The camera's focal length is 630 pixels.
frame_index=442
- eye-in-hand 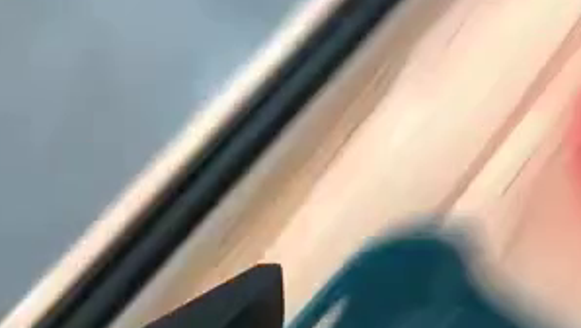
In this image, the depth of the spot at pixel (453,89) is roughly 35 cm.
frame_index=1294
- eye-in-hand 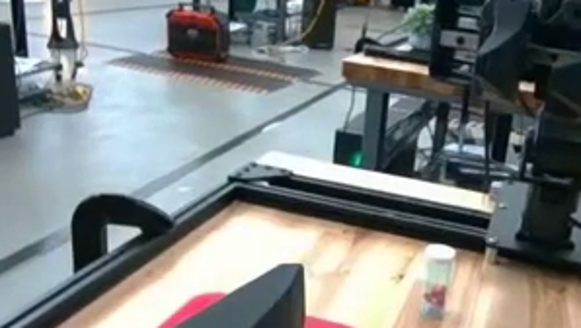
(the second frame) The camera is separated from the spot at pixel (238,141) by 377 cm.
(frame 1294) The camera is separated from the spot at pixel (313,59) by 560 cm.
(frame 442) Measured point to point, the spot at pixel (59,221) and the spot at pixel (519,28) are 118 cm apart.
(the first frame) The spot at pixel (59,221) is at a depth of 136 cm.
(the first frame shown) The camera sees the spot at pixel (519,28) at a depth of 36 cm.
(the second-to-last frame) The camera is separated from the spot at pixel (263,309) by 9 cm.
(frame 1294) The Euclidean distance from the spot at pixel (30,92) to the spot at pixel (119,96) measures 57 cm.
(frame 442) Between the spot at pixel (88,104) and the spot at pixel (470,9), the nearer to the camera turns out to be the spot at pixel (470,9).
